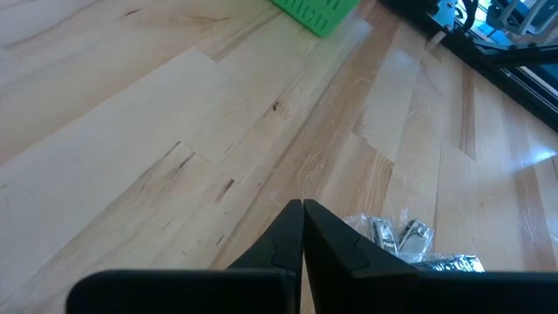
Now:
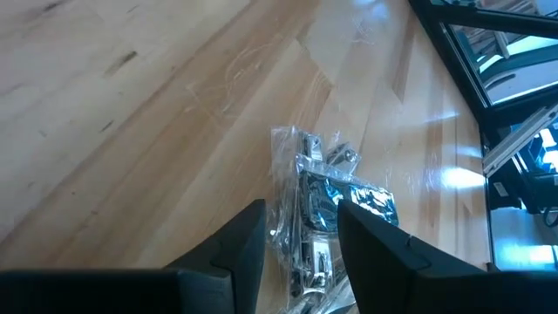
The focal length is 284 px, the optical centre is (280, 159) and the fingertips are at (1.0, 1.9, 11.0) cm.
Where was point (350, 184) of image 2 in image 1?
[426, 263]
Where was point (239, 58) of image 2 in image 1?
[306, 163]
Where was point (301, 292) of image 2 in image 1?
out of view
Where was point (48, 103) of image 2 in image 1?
[185, 230]
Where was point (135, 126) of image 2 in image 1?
[238, 236]
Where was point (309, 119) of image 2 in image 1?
[375, 201]
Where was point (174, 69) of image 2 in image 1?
[260, 185]
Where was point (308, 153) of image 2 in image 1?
[379, 238]
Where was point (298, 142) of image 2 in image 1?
[368, 228]
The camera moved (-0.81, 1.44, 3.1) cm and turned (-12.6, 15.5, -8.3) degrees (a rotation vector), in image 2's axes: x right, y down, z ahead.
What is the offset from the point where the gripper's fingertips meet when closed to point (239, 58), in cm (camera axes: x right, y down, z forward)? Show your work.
Match in image 1: (306, 163)
Lens distortion: small
With the camera's turn undone = (306, 163) rotated by (12.6, -15.5, 8.3) degrees = (232, 97)
Parallax in y = 97 - 58 = 39 px
Pixels from centre = 97 - 159 = -62 px
Depth = (focal length × move down - pixels from centre × move ahead) / parallax = (284 × 1.44 - (-62) × 3.1) / 39 = (408.96 - (-192.2)) / 39 = 601.16 / 39 = 15.4 cm
Right of the camera = (x - centre x) × depth / focal length = (239 - 280) × 15.4 / 284 = -2.2 cm
Down from the camera = (y - centre y) × depth / focal length = (58 - 159) × 15.4 / 284 = -5.5 cm
Offset = (right, down, depth) - fingertips = (-2.2, -5.5, 15.4) - (1.0, 1.9, 11.0) = (-3.2, -7.4, 4.4) cm
Between the fingers? no
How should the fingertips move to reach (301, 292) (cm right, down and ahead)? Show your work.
Match in image 1: out of view, so can't triangulate
Depth by eye ≈ 12.6 cm
Right of the camera = (x - centre x) × depth / focal length = (301 - 280) × 12.6 / 284 = 0.9 cm
Down from the camera = (y - centre y) × depth / focal length = (292 - 159) × 12.6 / 284 = 5.9 cm
Offset = (right, down, depth) - fingertips = (0.9, 5.9, 12.6) - (1.0, 1.9, 11.0) = (-0.1, 4.0, 1.6) cm
Between the fingers? no
